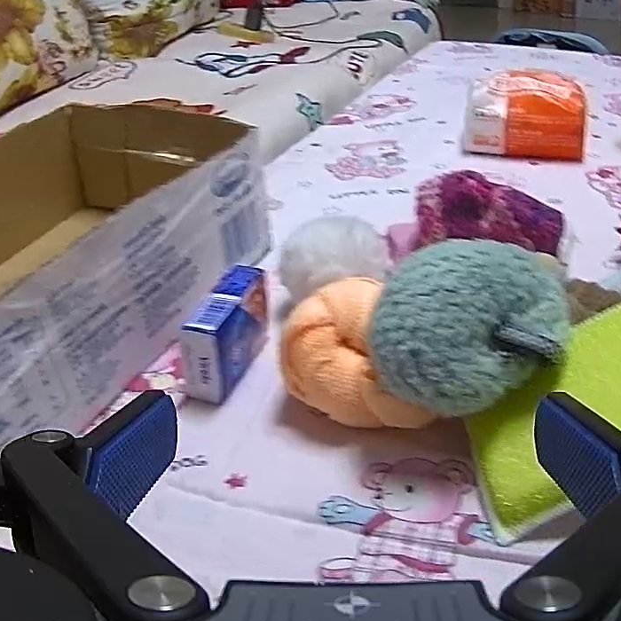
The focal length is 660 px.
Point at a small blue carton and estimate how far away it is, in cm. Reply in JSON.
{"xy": [222, 334], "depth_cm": 31.6}
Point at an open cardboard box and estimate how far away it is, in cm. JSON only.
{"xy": [40, 231], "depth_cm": 49.8}
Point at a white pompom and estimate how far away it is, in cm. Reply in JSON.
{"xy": [333, 254], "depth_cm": 37.9}
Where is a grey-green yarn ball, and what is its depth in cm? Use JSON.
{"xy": [465, 338], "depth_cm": 25.7}
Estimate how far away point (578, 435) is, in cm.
11.9
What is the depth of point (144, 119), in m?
0.49
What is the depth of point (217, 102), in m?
1.19
